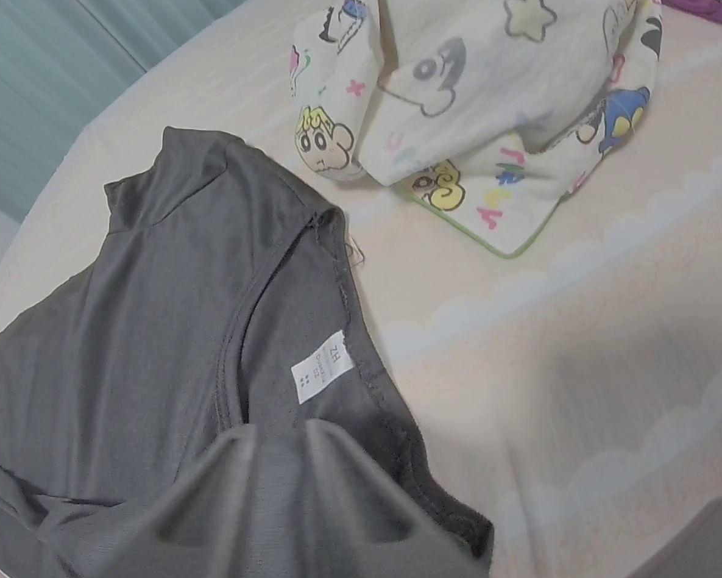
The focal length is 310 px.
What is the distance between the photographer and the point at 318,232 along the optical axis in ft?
0.569

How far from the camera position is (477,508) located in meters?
0.100

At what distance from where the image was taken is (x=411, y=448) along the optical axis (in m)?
0.113

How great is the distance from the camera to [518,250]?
0.139 m

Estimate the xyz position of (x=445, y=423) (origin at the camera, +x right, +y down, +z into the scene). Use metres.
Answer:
(0.034, 0.050, 0.119)

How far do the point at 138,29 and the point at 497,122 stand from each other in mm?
1655

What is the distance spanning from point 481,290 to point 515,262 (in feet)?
0.067

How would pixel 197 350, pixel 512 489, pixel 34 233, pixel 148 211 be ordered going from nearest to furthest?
1. pixel 512 489
2. pixel 197 350
3. pixel 148 211
4. pixel 34 233

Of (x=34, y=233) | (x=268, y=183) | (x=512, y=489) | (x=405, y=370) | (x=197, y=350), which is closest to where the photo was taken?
(x=512, y=489)

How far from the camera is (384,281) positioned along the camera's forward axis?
155 mm

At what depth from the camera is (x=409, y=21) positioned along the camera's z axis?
4.74 inches

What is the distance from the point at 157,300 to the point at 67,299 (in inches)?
6.43

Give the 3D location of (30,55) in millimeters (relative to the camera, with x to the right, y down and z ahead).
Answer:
(-1506, -1137, 712)

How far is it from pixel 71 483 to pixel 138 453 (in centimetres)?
7.0

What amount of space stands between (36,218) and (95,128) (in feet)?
1.385

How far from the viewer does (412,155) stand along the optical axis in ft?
0.444

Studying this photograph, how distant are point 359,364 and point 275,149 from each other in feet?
0.608

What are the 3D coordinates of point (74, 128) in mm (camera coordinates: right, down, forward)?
(-1530, -891, 1123)

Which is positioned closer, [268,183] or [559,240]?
[559,240]

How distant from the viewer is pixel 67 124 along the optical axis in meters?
1.088

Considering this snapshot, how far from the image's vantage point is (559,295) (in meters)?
0.126

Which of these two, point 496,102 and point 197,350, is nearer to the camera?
point 496,102

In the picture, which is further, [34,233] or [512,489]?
[34,233]
